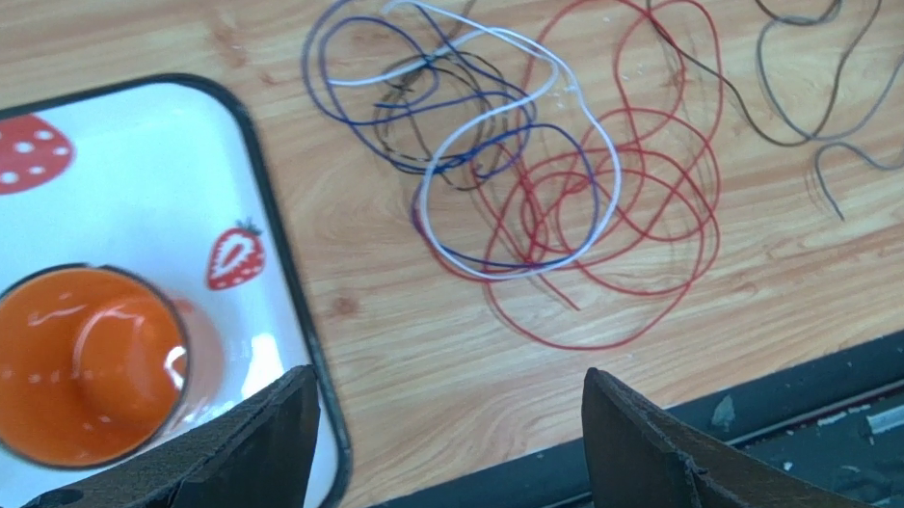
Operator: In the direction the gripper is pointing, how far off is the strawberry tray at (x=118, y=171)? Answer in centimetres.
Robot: 20.0 cm.
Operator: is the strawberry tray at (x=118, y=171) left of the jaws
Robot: Yep.
